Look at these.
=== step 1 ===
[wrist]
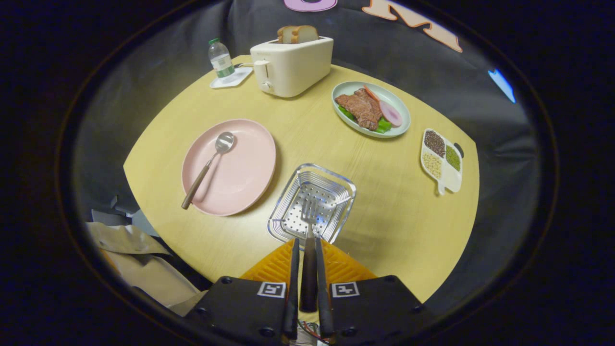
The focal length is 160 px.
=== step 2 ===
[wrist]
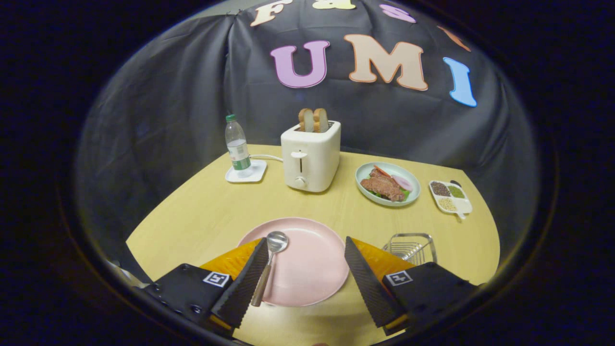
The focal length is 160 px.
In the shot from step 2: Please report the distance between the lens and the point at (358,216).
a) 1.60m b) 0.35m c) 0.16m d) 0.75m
b) 0.35m
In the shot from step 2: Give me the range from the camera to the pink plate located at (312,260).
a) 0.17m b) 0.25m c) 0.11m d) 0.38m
b) 0.25m
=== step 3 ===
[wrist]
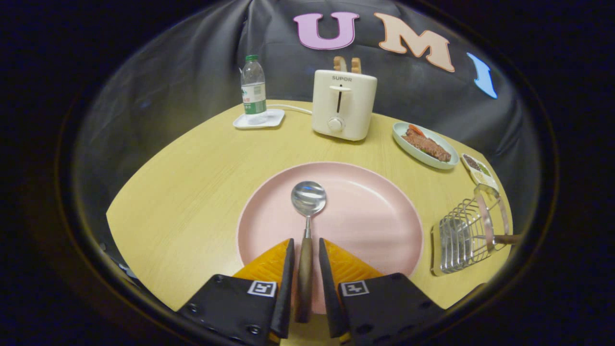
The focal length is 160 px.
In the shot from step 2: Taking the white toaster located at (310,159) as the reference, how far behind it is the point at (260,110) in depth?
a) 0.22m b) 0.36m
b) 0.36m
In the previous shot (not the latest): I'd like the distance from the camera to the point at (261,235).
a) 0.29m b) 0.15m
a) 0.29m
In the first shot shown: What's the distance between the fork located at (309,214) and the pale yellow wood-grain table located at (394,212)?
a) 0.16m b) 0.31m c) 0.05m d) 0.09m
a) 0.16m
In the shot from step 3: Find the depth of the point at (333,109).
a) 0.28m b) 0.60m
a) 0.28m
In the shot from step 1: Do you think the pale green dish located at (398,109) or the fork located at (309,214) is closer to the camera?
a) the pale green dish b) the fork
b) the fork
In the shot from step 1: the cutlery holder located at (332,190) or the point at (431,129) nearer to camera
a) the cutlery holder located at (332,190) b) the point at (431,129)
a) the cutlery holder located at (332,190)
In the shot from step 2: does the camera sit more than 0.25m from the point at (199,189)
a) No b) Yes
b) Yes
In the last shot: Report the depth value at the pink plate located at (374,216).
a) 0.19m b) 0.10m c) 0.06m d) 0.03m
a) 0.19m
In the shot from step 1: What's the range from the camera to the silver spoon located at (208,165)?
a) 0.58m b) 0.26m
b) 0.26m
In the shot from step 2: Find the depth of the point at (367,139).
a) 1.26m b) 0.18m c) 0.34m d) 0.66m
d) 0.66m
